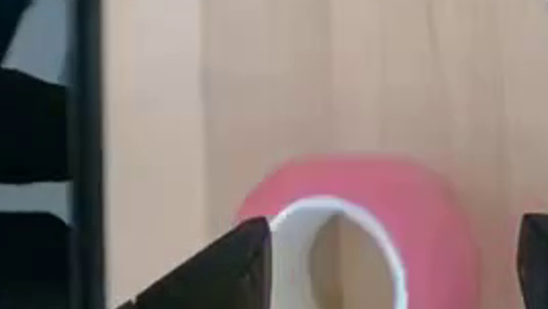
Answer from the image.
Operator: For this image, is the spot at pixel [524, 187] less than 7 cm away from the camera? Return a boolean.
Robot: False
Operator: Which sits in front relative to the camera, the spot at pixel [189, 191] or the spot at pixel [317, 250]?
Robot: The spot at pixel [317, 250].
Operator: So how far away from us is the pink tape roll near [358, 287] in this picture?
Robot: 18 cm.
